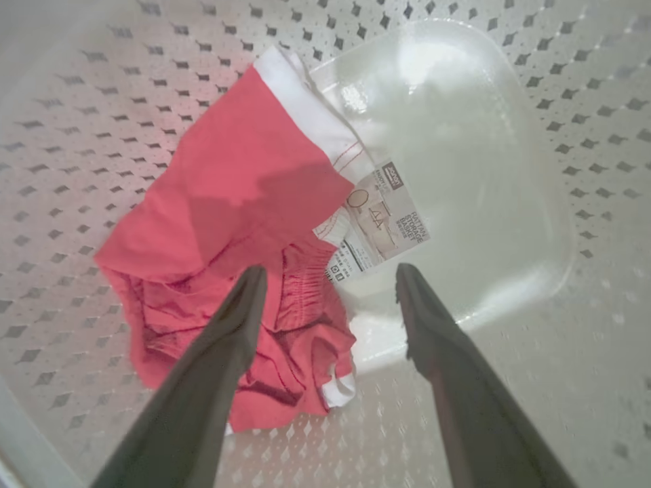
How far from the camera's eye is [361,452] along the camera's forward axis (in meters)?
0.208

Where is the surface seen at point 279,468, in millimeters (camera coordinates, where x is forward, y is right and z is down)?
(218, -29, 145)

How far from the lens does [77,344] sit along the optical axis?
0.179 meters

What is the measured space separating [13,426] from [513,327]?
0.874 ft

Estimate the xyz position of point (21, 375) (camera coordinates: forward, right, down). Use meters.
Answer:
(0.159, -0.143, 0.062)

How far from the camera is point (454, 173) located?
197mm

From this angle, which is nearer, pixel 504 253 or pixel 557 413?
pixel 557 413

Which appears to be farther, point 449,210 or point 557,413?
point 449,210

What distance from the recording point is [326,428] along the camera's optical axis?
0.232 m

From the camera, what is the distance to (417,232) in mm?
213

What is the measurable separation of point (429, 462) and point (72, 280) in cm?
21.2

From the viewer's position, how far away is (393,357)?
0.784 ft

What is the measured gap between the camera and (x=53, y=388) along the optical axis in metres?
0.169

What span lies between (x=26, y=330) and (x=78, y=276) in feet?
0.108

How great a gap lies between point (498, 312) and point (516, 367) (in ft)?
0.122

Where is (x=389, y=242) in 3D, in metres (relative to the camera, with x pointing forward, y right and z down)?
(0.217, 0.042, -0.001)

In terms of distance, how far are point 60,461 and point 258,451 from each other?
11.4 cm

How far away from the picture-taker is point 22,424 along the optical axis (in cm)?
15.5

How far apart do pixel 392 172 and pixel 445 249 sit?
60 mm

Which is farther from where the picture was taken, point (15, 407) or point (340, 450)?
point (340, 450)

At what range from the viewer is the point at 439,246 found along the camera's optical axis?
21.2 cm
